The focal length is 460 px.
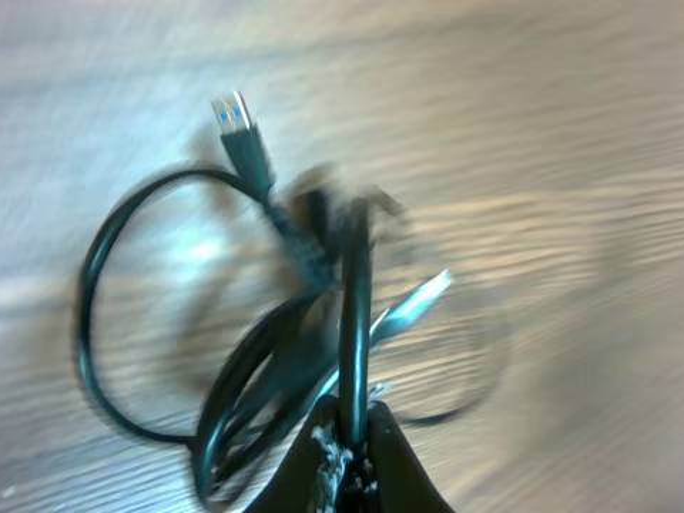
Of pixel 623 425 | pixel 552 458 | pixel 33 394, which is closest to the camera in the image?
pixel 33 394

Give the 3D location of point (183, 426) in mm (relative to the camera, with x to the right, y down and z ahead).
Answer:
(-73, 78, 215)

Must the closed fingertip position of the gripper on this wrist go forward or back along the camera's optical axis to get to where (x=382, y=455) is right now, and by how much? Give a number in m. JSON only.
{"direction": "back", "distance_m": 0.027}

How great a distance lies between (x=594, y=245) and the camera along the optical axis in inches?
13.03

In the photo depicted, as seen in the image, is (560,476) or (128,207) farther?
(560,476)

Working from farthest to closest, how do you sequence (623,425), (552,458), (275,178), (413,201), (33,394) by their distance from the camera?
(623,425) > (552,458) > (413,201) > (275,178) > (33,394)

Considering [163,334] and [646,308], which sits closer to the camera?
[163,334]

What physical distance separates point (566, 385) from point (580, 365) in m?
0.019

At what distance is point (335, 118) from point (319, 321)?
0.108 meters

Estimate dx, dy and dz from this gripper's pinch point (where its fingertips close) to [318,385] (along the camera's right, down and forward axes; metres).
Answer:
(-0.014, 0.028, 0.128)

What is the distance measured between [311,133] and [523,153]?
151mm

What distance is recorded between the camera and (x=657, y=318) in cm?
36.0

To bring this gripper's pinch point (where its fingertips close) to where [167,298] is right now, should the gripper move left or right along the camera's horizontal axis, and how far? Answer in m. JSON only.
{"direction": "left", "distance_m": 0.082}

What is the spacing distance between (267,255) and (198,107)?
77 mm

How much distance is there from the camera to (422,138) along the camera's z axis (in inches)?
10.69

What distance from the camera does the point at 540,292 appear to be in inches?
12.12

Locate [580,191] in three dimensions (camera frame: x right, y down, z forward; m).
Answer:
(0.172, -0.047, 0.326)

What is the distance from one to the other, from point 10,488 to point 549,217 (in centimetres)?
32.5

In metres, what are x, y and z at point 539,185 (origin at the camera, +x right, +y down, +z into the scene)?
(0.135, -0.048, 0.309)

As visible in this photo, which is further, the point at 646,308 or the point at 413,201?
the point at 646,308

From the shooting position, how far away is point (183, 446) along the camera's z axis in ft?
0.703

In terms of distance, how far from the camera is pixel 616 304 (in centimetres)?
33.9

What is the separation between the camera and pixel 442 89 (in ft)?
0.913

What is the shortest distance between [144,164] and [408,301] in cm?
15.3

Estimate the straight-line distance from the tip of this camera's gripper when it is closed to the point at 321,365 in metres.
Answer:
0.128

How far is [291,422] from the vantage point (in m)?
0.223

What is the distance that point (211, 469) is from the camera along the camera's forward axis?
21.1 cm
